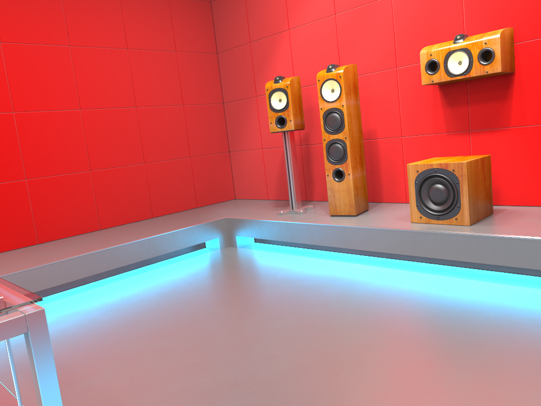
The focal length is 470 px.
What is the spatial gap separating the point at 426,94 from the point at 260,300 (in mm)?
1874

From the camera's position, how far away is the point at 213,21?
472cm

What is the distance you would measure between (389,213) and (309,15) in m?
1.81

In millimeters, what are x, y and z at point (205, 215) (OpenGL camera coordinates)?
(-564, -108, -4085)

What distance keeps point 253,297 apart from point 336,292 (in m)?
0.46

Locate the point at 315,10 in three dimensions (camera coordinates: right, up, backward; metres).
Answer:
(0.36, 1.57, -3.82)

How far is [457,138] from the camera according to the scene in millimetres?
3178

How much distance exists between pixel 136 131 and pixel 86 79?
0.58m

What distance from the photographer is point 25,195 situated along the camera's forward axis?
352cm

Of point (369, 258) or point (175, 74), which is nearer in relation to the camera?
point (369, 258)

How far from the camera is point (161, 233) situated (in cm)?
343

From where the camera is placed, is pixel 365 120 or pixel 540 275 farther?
pixel 365 120

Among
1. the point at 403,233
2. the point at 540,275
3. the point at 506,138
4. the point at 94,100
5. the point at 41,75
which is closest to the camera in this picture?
the point at 540,275

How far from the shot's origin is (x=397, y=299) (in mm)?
2322

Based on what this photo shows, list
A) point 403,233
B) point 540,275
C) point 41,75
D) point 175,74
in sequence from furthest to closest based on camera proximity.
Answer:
point 175,74 > point 41,75 > point 403,233 > point 540,275

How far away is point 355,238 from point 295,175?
92 cm

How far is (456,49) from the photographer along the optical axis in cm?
286

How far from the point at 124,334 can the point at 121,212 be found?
196 centimetres

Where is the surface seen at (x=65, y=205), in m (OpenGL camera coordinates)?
(-1.63, -0.02, -3.73)

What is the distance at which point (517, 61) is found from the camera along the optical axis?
2839 millimetres

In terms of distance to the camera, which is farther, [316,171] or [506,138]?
[316,171]

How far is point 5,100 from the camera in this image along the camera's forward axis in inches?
134

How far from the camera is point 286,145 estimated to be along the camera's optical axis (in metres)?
3.62
